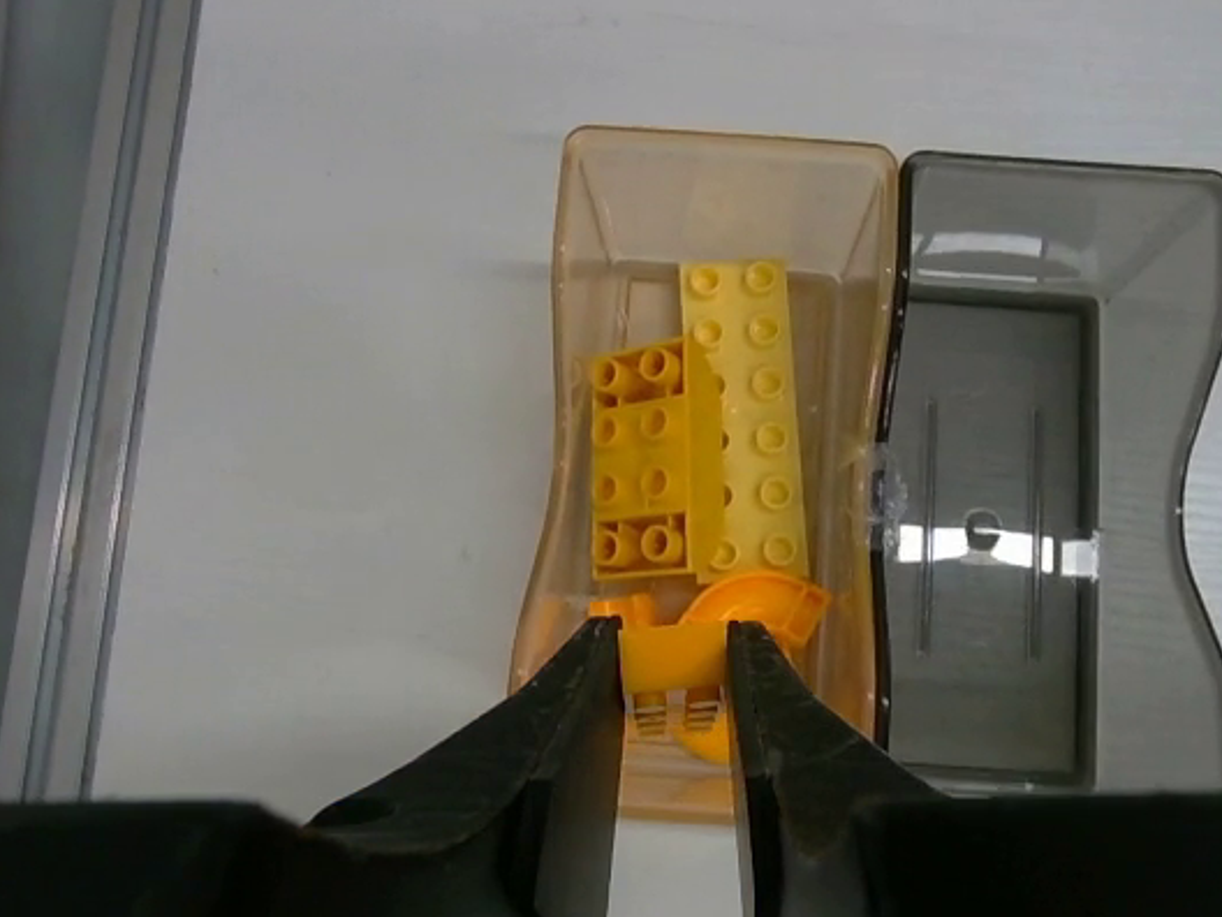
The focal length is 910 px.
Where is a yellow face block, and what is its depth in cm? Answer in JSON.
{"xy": [734, 302], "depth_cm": 26.4}
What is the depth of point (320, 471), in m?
0.271
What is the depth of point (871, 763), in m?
0.086
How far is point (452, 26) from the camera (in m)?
0.292
